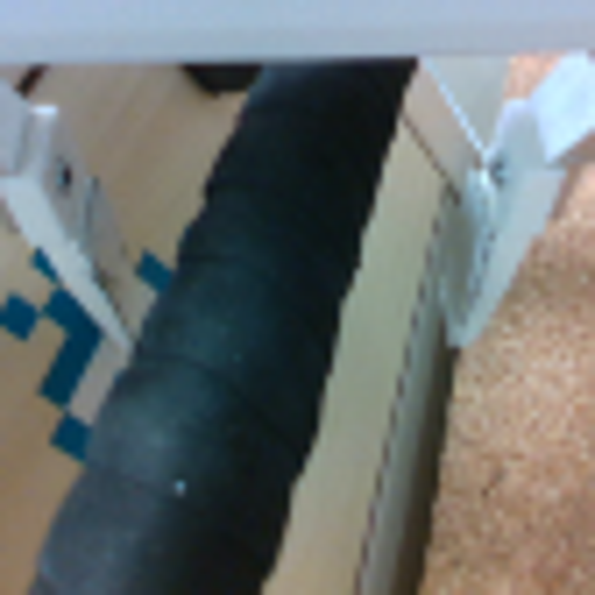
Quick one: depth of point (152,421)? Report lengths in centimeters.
11

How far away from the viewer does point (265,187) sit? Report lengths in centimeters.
13

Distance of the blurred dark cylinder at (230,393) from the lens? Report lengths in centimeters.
11

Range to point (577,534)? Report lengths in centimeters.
22

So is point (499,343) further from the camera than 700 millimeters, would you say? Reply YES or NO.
NO

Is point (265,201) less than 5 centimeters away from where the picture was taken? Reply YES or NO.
NO

